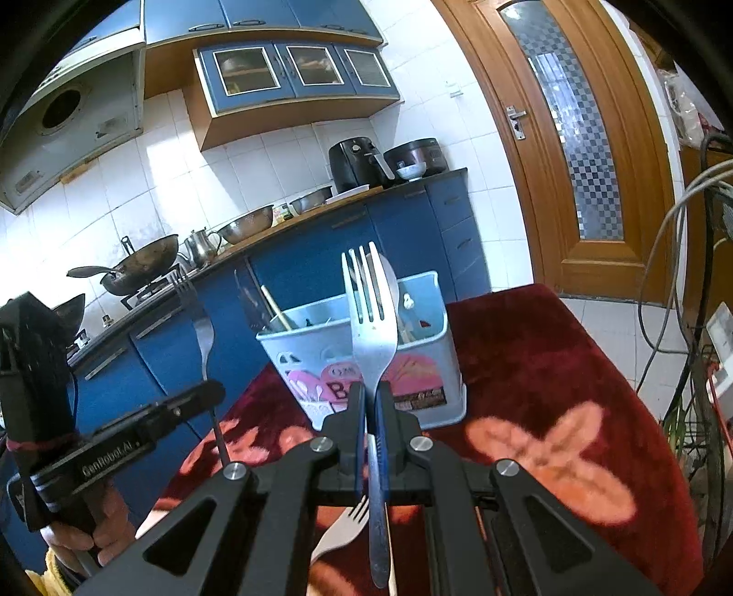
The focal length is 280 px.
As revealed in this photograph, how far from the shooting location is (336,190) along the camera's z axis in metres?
1.310

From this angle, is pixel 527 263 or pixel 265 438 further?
pixel 527 263

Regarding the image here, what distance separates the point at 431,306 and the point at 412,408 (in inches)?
4.10

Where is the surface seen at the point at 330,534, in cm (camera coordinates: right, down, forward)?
(-3.1, 17.9, 18.1)

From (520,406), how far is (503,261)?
1473 millimetres

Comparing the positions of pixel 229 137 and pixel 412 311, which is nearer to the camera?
pixel 412 311

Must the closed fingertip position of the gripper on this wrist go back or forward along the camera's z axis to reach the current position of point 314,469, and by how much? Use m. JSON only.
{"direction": "back", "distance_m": 0.060}

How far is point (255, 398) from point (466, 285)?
4.143ft

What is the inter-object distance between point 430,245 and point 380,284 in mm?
1140

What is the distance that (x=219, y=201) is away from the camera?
1053mm

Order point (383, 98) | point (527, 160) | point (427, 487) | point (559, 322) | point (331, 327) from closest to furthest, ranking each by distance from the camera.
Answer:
point (427, 487) → point (331, 327) → point (559, 322) → point (527, 160) → point (383, 98)

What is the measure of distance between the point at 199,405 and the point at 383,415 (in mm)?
130

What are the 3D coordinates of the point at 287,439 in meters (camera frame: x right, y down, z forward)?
(-0.101, 0.153, 0.323)

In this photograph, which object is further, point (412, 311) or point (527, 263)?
point (527, 263)

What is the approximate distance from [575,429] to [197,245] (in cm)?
119.5

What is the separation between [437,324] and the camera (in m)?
0.281

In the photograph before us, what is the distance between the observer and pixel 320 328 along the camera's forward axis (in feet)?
0.804

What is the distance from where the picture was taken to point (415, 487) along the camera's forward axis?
0.066 metres

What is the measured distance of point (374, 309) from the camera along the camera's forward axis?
129 millimetres

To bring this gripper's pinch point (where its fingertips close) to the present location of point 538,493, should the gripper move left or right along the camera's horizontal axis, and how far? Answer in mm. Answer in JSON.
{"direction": "right", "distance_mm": 44}

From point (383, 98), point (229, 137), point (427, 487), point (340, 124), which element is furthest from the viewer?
point (340, 124)

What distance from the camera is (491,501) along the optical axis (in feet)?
0.203

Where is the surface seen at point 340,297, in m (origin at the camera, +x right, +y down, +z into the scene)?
(-0.029, -0.023, 0.304)

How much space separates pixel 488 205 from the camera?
4.509 ft

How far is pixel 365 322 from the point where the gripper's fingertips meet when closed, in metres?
0.035

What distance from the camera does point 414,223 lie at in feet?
3.693

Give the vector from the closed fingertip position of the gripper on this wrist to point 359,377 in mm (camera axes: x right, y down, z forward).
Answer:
(-8, 18, 128)
